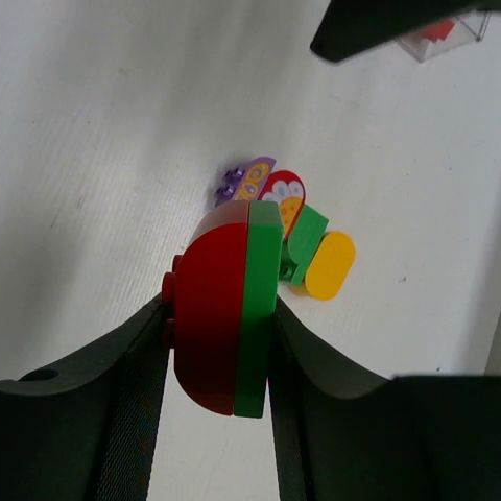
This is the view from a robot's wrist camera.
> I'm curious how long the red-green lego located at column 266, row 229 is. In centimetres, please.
around 6.9 centimeters
